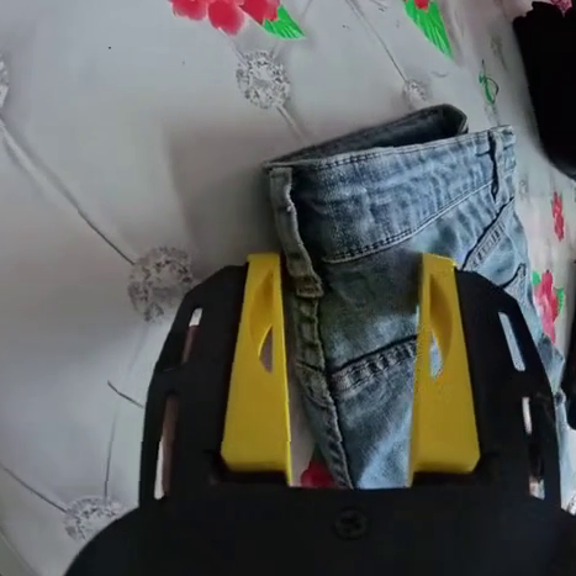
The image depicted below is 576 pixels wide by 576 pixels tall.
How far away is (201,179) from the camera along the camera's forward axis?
16.4cm

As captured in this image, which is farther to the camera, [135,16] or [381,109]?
[381,109]

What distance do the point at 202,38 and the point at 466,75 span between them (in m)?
0.29

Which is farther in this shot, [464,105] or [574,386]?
[574,386]

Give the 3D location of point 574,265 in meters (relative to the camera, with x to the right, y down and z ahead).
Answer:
(0.561, -0.033, 0.534)

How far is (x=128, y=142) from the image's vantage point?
0.470ft

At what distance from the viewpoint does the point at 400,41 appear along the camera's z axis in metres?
0.24

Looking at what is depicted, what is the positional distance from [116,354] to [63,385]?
28 millimetres

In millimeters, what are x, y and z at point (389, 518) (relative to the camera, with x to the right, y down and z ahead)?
(15, 38, 49)

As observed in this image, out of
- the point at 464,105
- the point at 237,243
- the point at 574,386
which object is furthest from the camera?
the point at 574,386

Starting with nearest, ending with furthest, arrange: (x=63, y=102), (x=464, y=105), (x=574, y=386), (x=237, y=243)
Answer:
(x=63, y=102) < (x=237, y=243) < (x=464, y=105) < (x=574, y=386)

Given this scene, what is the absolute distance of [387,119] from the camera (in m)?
0.23

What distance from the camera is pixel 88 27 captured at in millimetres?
122

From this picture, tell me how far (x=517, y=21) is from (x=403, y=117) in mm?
439

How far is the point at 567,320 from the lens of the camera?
20.24 inches

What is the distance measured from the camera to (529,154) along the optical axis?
393 mm

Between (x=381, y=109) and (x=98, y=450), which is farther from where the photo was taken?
(x=381, y=109)

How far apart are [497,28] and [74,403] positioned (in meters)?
0.61

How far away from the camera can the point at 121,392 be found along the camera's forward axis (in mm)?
148

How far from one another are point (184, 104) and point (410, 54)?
0.693 ft

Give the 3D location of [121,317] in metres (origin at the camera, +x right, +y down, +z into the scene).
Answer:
(-0.074, 0.014, 0.148)

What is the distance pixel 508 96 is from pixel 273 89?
37.8 cm

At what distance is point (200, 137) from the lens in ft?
0.53
